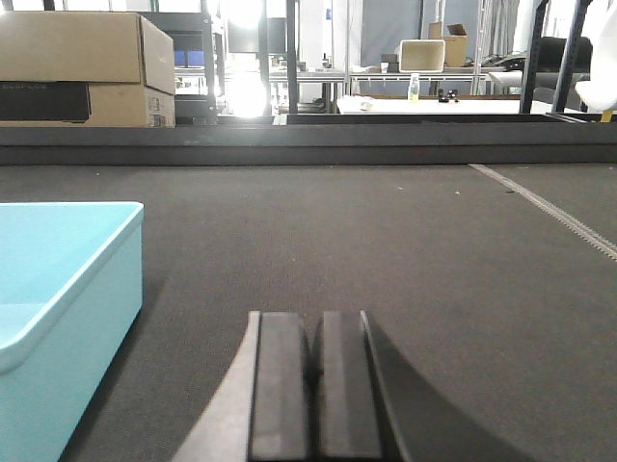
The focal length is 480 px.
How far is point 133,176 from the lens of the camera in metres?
0.912

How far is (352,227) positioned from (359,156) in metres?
0.379

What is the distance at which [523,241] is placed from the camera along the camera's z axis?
0.610 m

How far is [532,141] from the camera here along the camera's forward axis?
3.260 feet

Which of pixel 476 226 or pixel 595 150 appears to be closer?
pixel 476 226

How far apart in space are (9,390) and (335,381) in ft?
0.694

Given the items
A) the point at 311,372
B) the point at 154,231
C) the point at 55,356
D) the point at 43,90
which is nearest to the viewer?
the point at 311,372

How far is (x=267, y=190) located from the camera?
32.27 inches

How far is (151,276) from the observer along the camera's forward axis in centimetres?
51.5

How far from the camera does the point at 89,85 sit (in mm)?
967

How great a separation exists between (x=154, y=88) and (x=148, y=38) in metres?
0.102

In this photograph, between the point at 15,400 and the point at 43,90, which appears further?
the point at 43,90

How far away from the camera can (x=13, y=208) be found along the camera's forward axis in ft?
1.416

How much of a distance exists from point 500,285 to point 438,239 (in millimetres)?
127

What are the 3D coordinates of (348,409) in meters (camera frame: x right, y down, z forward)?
(0.007, 0.033, 0.083)

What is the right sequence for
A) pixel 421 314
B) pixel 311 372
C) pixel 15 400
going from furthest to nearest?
pixel 421 314 → pixel 15 400 → pixel 311 372

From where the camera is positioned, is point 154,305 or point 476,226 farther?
point 476,226

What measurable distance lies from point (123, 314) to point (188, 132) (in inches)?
25.13

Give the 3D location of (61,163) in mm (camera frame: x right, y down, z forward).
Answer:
(-506, -109, 981)

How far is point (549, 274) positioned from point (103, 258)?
0.444 m

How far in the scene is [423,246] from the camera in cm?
58.9

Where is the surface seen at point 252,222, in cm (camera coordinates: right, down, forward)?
(-8.0, 0.9, 66.9)

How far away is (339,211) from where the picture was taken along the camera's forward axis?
71.6 cm
